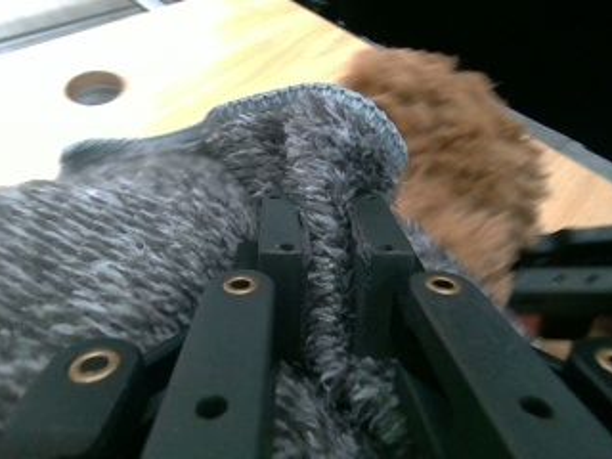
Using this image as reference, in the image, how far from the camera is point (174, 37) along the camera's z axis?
1.318ft

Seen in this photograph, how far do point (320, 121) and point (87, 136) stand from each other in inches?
10.03

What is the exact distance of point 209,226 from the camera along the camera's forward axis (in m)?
0.104

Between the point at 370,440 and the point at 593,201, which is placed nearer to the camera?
the point at 370,440

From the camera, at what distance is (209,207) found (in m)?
0.108

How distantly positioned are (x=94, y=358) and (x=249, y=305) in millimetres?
25

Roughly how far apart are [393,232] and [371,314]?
0.061ft

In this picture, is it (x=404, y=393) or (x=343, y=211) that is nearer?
(x=404, y=393)

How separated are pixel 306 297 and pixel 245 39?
388 millimetres

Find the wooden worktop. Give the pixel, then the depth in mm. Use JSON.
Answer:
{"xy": [176, 65], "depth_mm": 372}

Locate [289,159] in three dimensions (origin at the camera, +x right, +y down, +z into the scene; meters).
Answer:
(-0.004, -0.019, 0.111)

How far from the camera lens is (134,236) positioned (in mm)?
96

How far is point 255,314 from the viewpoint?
0.223 feet

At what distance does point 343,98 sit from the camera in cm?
11.5

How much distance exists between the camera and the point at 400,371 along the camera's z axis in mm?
82

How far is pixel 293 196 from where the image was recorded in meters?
0.105

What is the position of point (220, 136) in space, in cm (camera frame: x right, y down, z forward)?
(-2.5, -2.7, 12.1)
